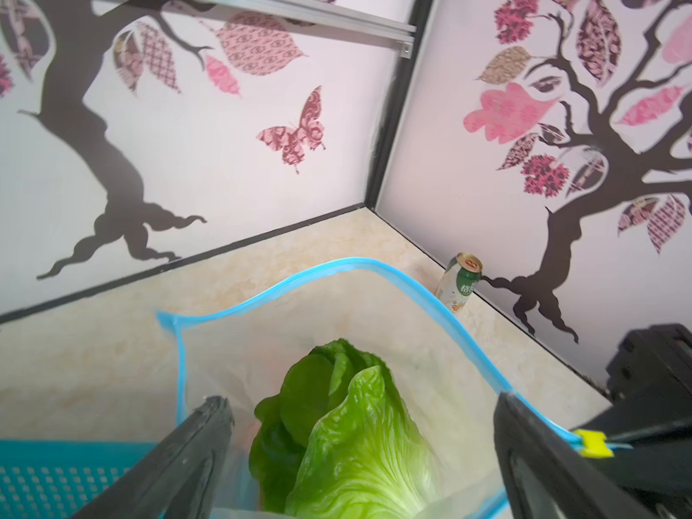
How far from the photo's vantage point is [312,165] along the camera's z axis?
2.379ft

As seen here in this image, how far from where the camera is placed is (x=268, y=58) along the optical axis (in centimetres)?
51.6

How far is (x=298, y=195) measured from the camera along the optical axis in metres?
0.74

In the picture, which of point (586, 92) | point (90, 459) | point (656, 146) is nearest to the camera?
point (90, 459)

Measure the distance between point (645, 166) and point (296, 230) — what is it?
67.6 centimetres

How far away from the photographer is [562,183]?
0.54m

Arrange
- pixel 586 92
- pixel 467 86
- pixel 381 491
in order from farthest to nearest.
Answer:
pixel 467 86 → pixel 586 92 → pixel 381 491

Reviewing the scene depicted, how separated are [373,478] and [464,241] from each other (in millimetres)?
653

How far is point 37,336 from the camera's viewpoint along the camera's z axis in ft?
1.42

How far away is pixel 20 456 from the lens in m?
0.26

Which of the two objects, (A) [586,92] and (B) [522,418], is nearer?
(B) [522,418]

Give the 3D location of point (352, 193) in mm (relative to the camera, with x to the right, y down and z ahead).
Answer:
(24, -189, 874)

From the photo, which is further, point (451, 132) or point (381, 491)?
point (451, 132)

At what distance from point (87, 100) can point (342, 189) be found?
552 millimetres

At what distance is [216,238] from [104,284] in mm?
203

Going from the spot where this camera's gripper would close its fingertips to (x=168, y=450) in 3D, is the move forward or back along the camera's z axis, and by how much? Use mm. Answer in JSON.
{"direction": "back", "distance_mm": 24}

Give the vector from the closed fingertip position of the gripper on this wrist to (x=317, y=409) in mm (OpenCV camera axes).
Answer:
(-22, 48, 106)

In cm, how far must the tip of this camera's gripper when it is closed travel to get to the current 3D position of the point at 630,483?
12.8

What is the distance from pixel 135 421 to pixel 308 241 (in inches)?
16.92

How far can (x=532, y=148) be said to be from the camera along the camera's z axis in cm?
56.0

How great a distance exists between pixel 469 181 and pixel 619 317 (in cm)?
38.9

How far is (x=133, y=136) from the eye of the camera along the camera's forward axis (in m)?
0.46

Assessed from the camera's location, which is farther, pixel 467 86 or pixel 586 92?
pixel 467 86

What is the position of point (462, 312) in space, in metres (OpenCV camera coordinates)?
(0.256, 0.107, 0.626)

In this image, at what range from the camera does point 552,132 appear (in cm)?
52.7

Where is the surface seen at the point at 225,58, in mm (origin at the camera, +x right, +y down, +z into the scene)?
(-197, -311, 475)

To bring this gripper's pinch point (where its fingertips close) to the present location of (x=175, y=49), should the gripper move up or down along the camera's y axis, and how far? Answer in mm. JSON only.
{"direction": "up", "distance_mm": 337}
